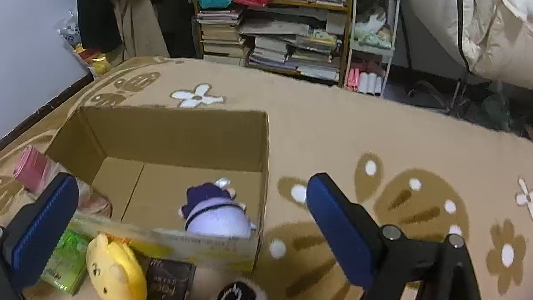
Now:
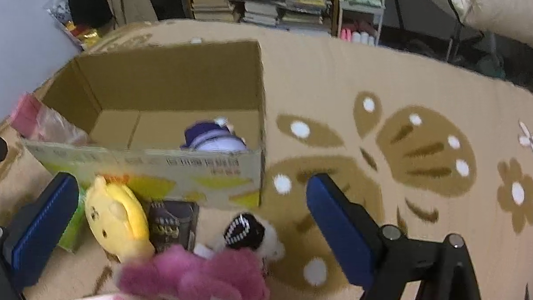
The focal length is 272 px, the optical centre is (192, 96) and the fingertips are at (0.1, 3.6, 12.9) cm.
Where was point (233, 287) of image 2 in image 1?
out of view
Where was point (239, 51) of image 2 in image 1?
[246, 120]
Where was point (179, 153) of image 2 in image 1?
[180, 234]
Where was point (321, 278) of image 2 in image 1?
out of view
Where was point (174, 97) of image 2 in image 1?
[179, 155]
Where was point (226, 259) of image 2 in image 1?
out of view
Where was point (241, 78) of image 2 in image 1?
[246, 144]
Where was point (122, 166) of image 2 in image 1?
[125, 232]
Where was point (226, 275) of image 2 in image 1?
out of view
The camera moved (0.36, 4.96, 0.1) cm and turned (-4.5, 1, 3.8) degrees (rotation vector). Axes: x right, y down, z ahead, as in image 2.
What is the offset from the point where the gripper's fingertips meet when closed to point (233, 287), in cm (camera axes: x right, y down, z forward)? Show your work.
In image 1: out of view, so can't triangulate
Depth ~ 15.1 cm
Right of the camera ~ 2.8 cm
Down from the camera ~ 13.0 cm
From the fingertips = (right, down, depth) - fingertips = (2.8, 13.0, 15.1) - (0.1, 3.6, 12.9) = (2.7, 9.4, 2.2) cm
Between the fingers? no
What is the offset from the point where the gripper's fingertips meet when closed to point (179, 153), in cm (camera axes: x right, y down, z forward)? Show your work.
In image 1: (180, 234)
Lens distortion: too large to triangulate
Depth ~ 19.9 cm
Right of the camera = (x - centre x) * depth / focal length = (179 - 192) * 19.9 / 272 = -1.0 cm
Down from the camera = (y - centre y) * depth / focal length = (153 - 96) * 19.9 / 272 = 4.2 cm
From the fingertips = (right, down, depth) - fingertips = (-1.0, 4.2, 19.9) - (0.1, 3.6, 12.9) = (-1.1, 0.6, 7.0) cm
Between the fingers? no
